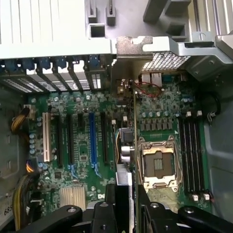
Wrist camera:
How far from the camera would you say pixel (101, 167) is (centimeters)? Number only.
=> 34.4
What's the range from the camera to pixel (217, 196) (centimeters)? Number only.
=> 33.0
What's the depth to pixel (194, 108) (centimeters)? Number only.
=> 36.4
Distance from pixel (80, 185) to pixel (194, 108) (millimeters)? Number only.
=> 253
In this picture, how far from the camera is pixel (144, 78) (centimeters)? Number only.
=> 33.5
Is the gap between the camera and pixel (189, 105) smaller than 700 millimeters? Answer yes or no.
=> yes
